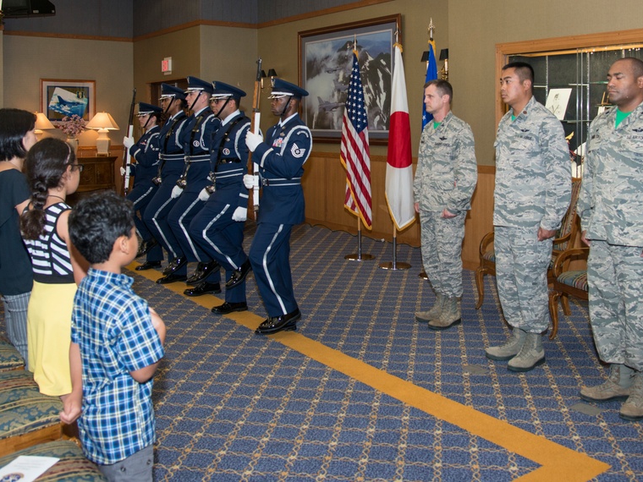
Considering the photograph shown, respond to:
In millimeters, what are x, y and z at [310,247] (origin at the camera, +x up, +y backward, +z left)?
(-77, -8781, 128)

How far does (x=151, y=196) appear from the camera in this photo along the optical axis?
7213mm

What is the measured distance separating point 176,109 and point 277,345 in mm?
3254

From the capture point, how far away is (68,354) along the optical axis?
9.14 ft

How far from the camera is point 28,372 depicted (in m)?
2.93

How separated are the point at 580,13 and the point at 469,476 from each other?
4.35 metres

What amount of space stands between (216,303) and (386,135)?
410cm

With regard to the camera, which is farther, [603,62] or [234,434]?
[603,62]

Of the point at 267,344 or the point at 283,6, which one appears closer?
the point at 267,344

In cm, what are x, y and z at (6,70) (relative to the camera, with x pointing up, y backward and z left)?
(299, -1274, 553)

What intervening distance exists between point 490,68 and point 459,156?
231 cm

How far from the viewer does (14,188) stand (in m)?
3.19

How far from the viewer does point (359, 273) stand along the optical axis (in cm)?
719

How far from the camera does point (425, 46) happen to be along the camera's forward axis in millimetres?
8431

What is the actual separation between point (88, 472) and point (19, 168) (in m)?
1.66

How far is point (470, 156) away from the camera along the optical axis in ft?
16.0

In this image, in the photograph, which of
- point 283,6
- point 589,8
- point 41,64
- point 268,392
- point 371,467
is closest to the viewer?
point 371,467

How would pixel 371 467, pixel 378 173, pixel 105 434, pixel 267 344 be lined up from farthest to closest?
pixel 378 173, pixel 267 344, pixel 371 467, pixel 105 434

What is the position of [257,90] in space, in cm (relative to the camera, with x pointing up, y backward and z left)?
(118, -568, 50)

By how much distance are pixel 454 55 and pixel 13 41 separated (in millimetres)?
8844

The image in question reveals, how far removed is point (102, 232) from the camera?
207 centimetres

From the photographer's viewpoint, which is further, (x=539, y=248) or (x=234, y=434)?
(x=539, y=248)

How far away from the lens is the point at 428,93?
16.4 ft
